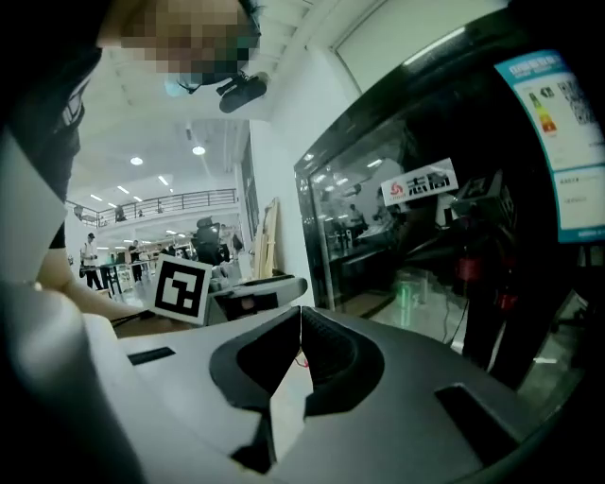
Question: Which one is deeper in the image, the spot at (319,180) or the spot at (270,170)?
Options: the spot at (319,180) | the spot at (270,170)
Answer: the spot at (270,170)

Question: Camera distance of the spot at (209,253)?
Options: 4.00 metres | 1.83 metres
Answer: 1.83 metres

Question: Give the depth of the spot at (284,181) relative to the camera.
Options: 1.58 metres | 0.43 metres | 3.03 metres | 0.82 metres
Answer: 1.58 metres

Question: need distance the spot at (284,181) to the spot at (224,287)
Options: 1.60 metres | 0.85 metres
Answer: 1.60 metres

Question: From this vantage point, how far off is the spot at (320,213)?
Options: 0.11 metres | 0.22 metres
Answer: 0.22 metres

Question: Which of the spot at (292,227) and the spot at (224,287) is at the greater distance from the camera?
Options: the spot at (292,227) | the spot at (224,287)
Answer: the spot at (292,227)

Question: How far off is the spot at (320,213) from the spot at (292,227)?
Options: 1.35 metres | 7.21 metres | 4.12 metres | 2.36 metres
Answer: 1.35 metres

